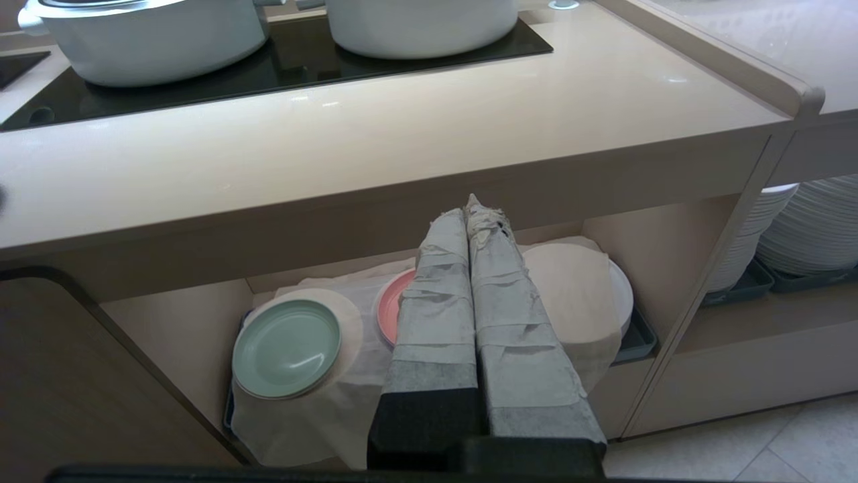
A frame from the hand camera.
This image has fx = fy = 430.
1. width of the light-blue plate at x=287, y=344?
About 19.2 cm.
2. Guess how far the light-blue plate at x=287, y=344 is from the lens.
About 77.1 cm.
